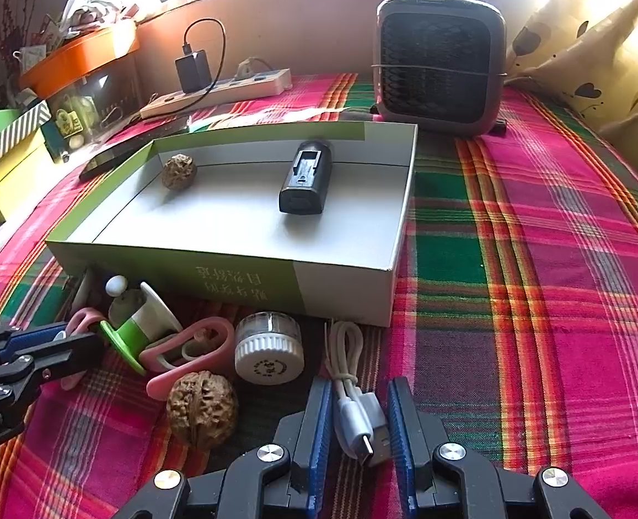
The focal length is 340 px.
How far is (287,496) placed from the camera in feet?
0.21

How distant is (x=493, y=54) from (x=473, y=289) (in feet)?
0.67

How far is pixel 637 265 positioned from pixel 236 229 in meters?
0.26

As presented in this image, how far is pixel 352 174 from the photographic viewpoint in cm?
23.8

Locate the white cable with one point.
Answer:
[353, 401]

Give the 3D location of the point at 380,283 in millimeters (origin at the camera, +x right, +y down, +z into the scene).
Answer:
(23, 9, 125)

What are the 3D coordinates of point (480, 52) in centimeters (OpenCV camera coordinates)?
(12.3, -17.4, 21.6)

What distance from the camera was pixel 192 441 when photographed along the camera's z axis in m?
0.10

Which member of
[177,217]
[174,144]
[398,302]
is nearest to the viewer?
[398,302]

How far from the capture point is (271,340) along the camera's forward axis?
0.387 feet

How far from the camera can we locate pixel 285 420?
0.296 ft

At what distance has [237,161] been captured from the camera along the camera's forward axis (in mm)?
276

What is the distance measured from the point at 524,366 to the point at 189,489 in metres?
0.13

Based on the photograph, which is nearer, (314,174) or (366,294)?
(366,294)

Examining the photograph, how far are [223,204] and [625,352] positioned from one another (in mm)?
263

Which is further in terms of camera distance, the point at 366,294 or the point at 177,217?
the point at 177,217

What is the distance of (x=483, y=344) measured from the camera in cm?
13.1

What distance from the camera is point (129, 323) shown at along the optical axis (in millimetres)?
135
